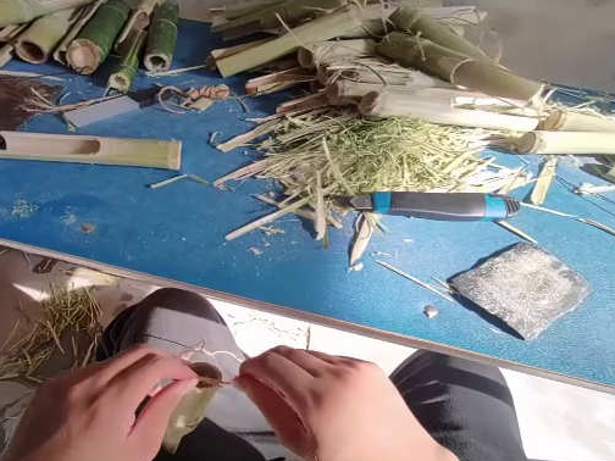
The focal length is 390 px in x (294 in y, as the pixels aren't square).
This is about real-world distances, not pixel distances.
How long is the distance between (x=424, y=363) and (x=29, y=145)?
0.673 metres

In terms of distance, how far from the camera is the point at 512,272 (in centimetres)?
36.5

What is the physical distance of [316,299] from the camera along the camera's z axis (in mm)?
303

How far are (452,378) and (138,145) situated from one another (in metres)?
0.599

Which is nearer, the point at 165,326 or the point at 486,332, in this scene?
the point at 486,332

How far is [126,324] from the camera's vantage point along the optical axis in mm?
554

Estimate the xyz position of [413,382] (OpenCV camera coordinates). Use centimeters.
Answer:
(14.7, 29.3, 60.7)

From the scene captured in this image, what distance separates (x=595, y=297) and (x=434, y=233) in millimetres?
144

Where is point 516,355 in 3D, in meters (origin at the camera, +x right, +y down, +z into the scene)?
(0.146, 0.119, 0.314)

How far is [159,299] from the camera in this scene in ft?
1.860

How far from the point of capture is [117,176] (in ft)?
1.115

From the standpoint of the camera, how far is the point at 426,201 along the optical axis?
0.385m

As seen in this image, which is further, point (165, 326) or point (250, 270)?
point (165, 326)

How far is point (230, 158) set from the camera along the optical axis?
388 millimetres

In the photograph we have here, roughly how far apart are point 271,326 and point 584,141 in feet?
3.122

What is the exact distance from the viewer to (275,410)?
0.266 meters

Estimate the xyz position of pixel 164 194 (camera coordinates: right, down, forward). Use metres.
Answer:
(-0.134, -0.045, 0.338)

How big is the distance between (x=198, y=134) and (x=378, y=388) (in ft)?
1.156

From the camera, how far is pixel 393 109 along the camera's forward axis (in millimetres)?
432

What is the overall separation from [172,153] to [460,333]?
309mm
